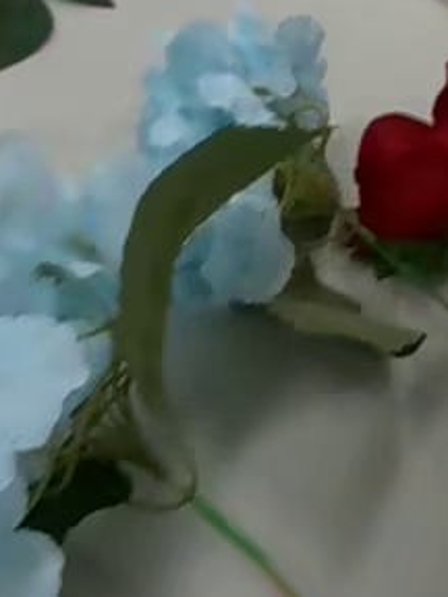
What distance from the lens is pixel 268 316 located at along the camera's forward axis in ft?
1.16

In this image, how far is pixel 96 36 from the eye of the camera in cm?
45.1

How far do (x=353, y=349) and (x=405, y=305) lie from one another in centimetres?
4.3

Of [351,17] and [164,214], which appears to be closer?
[164,214]

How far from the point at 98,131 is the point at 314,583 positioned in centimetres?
23.4

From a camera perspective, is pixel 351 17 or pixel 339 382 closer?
pixel 339 382

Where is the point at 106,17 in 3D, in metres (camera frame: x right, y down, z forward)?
(-0.066, -0.160, 0.465)

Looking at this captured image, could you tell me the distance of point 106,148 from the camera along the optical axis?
1.297 feet

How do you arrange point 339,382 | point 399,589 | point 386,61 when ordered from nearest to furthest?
1. point 399,589
2. point 339,382
3. point 386,61

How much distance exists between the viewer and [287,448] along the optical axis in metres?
0.31

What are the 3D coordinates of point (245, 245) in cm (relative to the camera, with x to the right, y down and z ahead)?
(0.8, -2.0, 29.9)

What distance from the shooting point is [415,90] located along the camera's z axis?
0.51 m

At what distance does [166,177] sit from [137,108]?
0.22 metres

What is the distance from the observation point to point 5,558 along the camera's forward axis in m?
0.20

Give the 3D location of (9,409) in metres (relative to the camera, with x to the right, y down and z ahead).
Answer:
(-0.051, 0.027, 0.205)

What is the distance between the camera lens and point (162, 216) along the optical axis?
0.757ft

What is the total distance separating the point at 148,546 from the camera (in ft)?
0.91

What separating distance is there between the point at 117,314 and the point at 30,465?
0.142 ft

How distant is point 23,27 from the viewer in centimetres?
43.2

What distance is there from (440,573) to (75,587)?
130 mm

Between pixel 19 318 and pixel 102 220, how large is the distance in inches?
2.00

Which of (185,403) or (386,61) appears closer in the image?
(185,403)

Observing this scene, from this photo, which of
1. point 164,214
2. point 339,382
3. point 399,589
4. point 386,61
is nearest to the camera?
point 164,214
